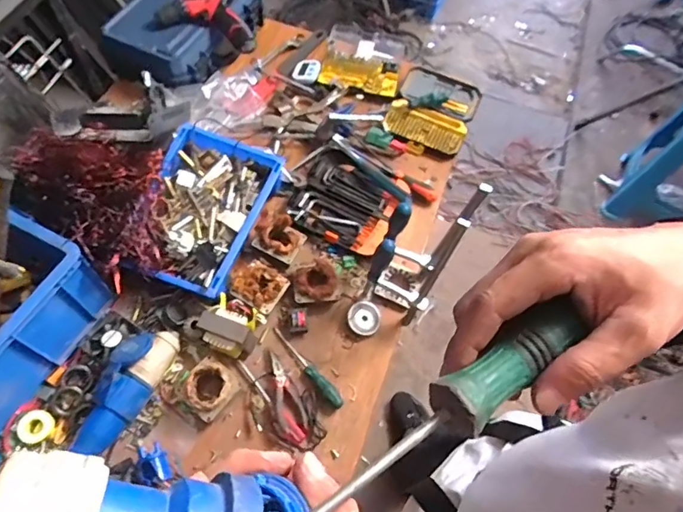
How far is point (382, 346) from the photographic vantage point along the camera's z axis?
0.883 m

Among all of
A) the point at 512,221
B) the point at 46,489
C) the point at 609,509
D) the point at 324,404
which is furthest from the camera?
the point at 512,221

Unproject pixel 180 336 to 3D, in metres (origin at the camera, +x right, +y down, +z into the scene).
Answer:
(-0.282, 0.141, 0.832)

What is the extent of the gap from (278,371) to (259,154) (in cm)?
42.2

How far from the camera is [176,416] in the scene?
0.785 metres

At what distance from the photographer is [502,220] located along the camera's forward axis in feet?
6.559

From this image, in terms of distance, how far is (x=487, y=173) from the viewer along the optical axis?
7.121 feet

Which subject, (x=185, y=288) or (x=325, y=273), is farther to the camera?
(x=325, y=273)

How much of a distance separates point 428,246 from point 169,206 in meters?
1.327

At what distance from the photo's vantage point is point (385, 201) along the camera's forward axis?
0.991m

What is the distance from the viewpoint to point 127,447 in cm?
75.7

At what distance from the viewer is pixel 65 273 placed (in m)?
0.704

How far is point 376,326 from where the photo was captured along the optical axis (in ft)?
2.897

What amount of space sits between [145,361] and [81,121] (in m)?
0.522

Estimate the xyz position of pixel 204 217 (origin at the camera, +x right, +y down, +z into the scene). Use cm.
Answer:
(-24.9, -7.0, 86.3)

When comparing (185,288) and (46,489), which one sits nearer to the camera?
(46,489)

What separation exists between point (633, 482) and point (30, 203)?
33.79 inches

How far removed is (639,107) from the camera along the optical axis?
2350 mm

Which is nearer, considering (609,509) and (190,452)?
(609,509)

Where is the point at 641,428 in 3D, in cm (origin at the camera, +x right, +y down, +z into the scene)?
(23.0, 13.2, 37.3)

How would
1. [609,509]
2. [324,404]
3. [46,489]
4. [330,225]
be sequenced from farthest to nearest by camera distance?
[330,225]
[324,404]
[609,509]
[46,489]

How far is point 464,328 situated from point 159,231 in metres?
0.711

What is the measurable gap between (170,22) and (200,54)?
11.5 centimetres
